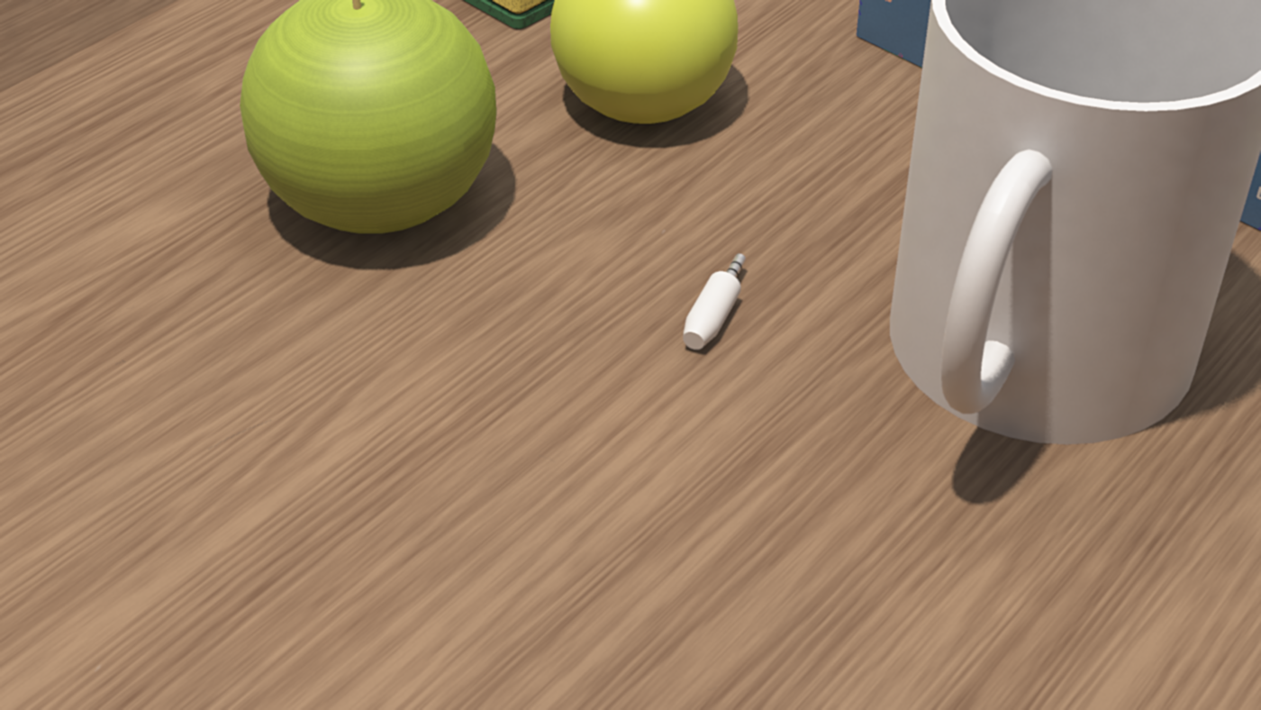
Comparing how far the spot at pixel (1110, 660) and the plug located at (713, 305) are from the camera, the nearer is the spot at pixel (1110, 660).
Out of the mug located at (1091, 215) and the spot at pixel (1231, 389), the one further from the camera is the spot at pixel (1231, 389).
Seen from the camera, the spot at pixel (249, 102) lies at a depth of 0.513 m.
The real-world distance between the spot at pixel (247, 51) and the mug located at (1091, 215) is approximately 0.326 m.
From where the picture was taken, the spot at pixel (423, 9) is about 0.516 m away.
